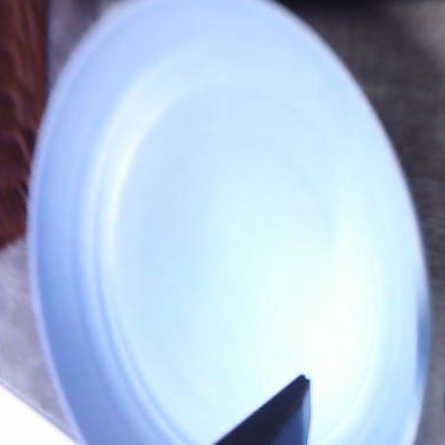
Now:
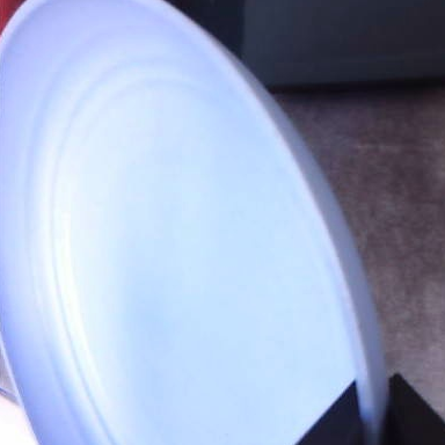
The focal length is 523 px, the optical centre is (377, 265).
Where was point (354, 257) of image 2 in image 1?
moved
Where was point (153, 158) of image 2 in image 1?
out of view
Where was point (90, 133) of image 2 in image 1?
out of view
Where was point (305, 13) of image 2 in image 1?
out of view
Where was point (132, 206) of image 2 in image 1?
out of view
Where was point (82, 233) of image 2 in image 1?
out of view
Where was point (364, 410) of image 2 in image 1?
on the gripper
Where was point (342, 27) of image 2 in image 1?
out of view
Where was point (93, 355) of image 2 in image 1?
out of view
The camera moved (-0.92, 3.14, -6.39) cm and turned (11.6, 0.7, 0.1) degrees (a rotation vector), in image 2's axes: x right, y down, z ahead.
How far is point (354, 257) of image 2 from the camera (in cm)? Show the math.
Same point in image 1: it moved, so can't triangulate
Depth ≈ 9.7 cm
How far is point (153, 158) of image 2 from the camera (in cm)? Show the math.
Same point in image 1: out of view, so can't triangulate
Depth ≈ 16.4 cm
